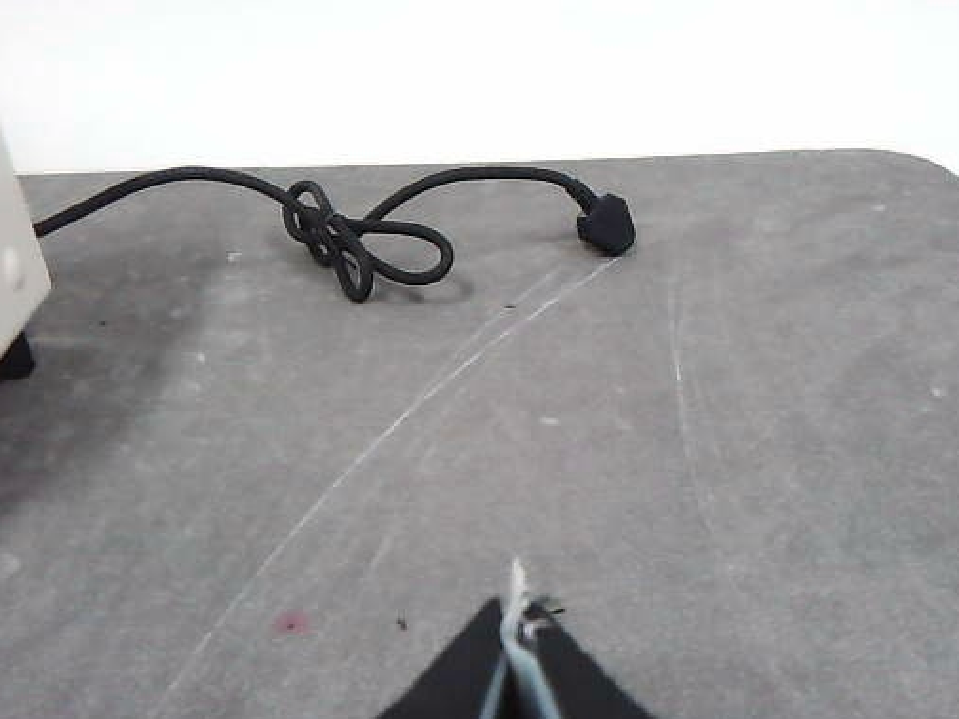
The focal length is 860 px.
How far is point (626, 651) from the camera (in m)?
0.274
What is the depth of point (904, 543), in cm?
31.7
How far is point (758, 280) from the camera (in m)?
0.516
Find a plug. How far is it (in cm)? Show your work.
Location: (607, 229)
Edge pixels: (590, 208), (631, 245)
Size in the image = sqrt((631 - 590)**2 + (245 - 208)**2) = 55 px
Real size ~ 3.5 cm
Distance = focal length * real size / size in the image = 860 * 3.5 / 55 = 54.7 cm
